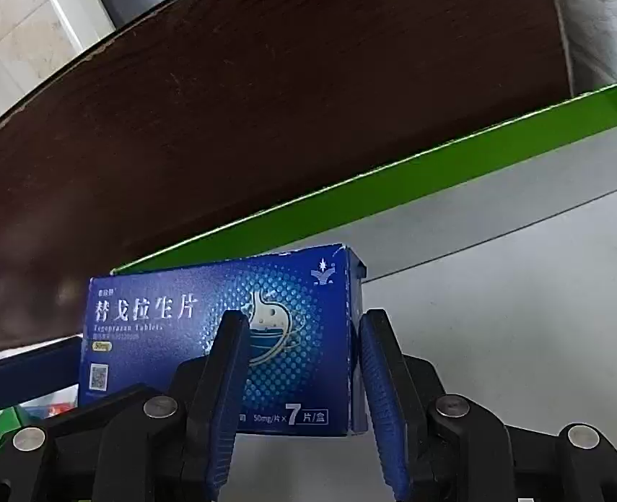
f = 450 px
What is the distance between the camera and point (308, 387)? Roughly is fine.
~118 millimeters
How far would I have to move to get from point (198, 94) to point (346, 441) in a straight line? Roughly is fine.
~159 millimeters
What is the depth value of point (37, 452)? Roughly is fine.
~64 millimeters
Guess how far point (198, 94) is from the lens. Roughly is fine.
~165 millimeters
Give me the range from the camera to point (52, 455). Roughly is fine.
~67 millimeters
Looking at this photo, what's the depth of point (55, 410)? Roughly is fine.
~250 millimeters
